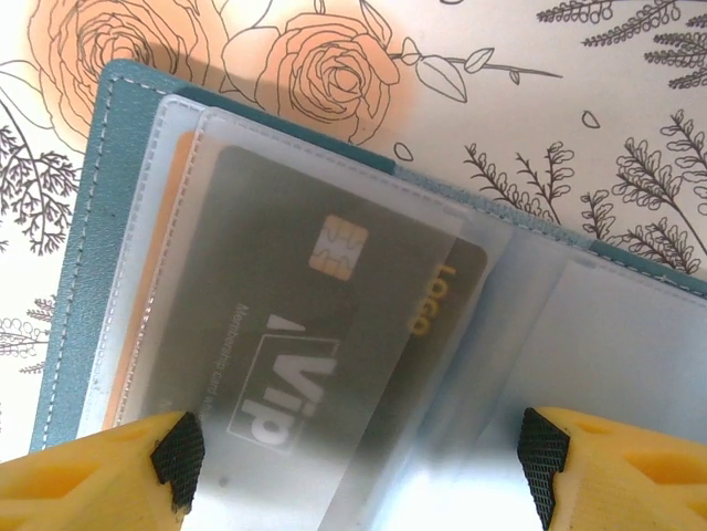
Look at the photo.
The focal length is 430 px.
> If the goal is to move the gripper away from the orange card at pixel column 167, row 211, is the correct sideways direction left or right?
right
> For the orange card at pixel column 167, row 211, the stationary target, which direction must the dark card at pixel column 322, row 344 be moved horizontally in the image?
left
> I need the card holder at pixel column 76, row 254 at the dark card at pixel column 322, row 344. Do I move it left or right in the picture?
right
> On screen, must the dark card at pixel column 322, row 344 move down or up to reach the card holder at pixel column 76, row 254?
up
